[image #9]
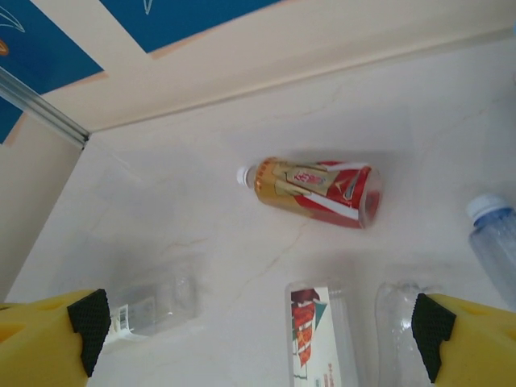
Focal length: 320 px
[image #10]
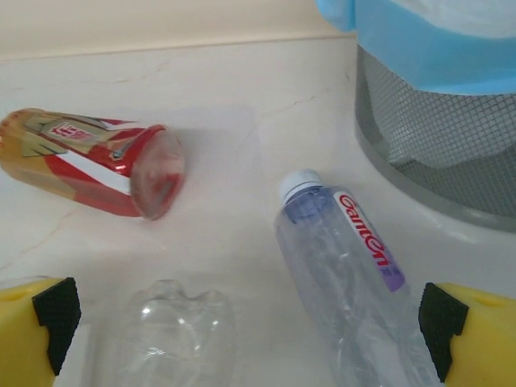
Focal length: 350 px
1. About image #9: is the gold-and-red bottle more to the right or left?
right
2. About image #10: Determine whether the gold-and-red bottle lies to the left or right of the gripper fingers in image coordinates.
left
